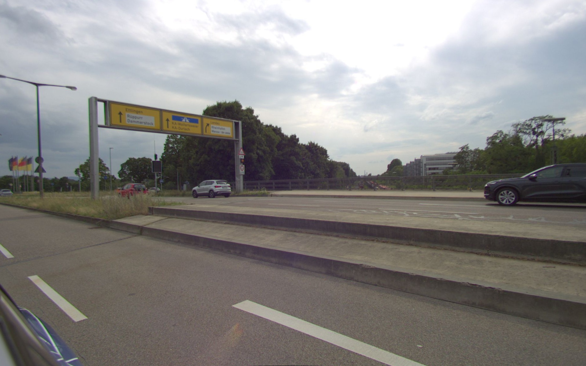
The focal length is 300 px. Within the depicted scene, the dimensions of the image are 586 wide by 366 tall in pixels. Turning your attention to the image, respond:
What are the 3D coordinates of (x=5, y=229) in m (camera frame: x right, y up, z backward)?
(-12.18, -2.00, -13.13)

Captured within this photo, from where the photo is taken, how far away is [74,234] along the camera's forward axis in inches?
446

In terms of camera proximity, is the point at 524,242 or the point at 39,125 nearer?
the point at 524,242

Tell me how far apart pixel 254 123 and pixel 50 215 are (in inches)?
1031

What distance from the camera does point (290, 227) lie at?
7.43 meters

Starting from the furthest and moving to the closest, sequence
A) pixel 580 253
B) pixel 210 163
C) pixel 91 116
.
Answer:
pixel 210 163 → pixel 91 116 → pixel 580 253

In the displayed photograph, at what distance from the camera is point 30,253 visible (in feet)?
25.5

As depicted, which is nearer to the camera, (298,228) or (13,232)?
(298,228)

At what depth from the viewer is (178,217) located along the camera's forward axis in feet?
35.8

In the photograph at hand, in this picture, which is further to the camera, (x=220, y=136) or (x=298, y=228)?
(x=220, y=136)

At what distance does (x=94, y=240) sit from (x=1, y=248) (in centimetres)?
223

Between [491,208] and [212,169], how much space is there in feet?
110

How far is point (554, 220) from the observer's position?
26.3 ft

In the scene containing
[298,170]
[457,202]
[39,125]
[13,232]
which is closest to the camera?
[13,232]

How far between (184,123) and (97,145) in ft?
22.0

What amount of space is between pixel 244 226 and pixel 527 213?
9.14m

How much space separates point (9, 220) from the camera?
17022 mm

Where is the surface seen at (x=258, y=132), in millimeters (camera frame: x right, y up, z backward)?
(-4046, 6552, -41135)

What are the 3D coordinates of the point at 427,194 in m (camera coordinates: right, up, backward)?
(8.96, -0.79, -19.62)

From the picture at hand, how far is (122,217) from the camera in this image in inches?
486

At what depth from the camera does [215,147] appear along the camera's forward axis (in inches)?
1510

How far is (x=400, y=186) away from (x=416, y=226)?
17.8 meters

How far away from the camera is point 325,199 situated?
21732 mm
